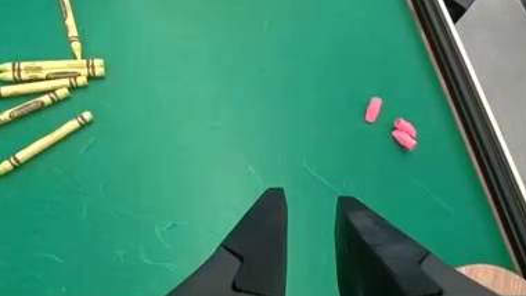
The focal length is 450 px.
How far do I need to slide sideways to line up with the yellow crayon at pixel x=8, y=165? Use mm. About 220 millimeters to the left.
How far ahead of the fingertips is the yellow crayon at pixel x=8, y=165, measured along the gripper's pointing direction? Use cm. 22.4 centimeters forward.
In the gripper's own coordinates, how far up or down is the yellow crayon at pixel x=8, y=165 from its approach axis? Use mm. It's 94 millimeters down.
